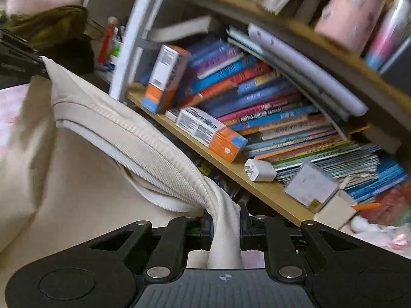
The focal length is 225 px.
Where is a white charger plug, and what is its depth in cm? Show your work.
Pixel: (260, 170)
Endpoints: (244, 168), (276, 174)
Apparent span = √((276 − 244)² + (174 − 168)²) = 33 px
True span ≈ 6.7 cm
Distance = focal length × true span / apparent span = 225 × 6.7 / 33 = 45.7 cm
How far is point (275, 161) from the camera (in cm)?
45.7
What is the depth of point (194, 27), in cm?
40.9
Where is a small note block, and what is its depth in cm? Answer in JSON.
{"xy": [314, 188], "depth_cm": 41.4}
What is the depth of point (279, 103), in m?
0.413
